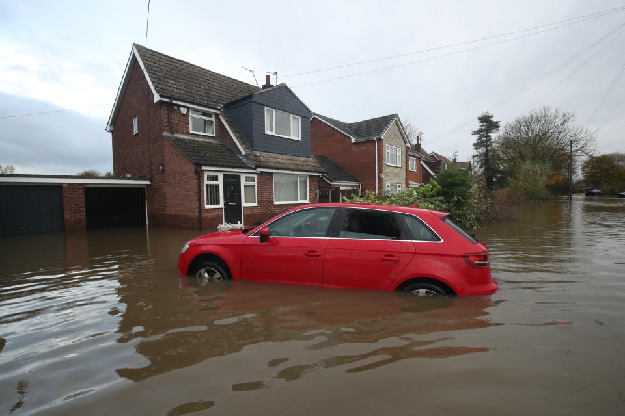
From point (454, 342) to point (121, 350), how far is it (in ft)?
9.87

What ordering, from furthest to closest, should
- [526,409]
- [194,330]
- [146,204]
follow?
[146,204] > [194,330] > [526,409]

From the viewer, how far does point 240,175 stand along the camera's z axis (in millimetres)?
13695

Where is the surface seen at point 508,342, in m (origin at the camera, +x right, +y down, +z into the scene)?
(1.79, 1.23, 2.93)

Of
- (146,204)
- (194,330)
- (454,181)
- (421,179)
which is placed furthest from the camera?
(421,179)

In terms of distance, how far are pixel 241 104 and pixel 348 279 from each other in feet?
42.7

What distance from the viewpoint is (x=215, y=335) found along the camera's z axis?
311cm

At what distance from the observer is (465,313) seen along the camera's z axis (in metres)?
3.52

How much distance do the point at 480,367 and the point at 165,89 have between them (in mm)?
14556

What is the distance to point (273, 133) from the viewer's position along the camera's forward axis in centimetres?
1584

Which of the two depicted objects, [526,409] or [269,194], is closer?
[526,409]

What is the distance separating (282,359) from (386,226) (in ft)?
7.01

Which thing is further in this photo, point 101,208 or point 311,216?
point 101,208

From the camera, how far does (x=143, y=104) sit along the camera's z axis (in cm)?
1444

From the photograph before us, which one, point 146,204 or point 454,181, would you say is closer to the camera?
point 454,181

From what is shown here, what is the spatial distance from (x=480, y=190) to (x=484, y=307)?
1328 centimetres

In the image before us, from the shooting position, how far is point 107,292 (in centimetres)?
464

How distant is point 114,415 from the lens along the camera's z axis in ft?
6.57

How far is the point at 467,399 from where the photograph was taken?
2119mm

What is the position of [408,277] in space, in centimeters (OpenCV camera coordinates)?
(114, 82, 379)

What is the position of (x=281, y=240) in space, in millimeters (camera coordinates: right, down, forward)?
(-426, 453, 4406)

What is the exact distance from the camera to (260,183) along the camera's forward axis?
14.6m

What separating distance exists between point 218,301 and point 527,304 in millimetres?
3783
